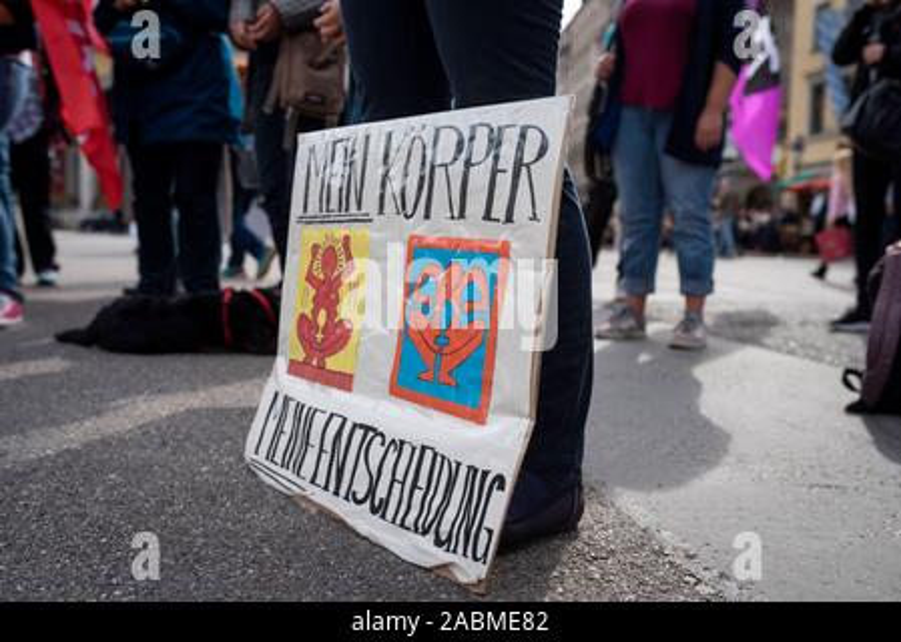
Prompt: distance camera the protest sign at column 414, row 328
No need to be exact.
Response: Approximately 247 cm

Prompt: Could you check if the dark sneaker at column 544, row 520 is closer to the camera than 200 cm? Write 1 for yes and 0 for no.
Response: 0

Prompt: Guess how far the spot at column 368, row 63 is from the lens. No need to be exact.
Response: Approximately 263 cm

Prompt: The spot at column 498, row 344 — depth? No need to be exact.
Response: Approximately 235 cm

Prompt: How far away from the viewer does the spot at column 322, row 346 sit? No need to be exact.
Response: Approximately 265 cm

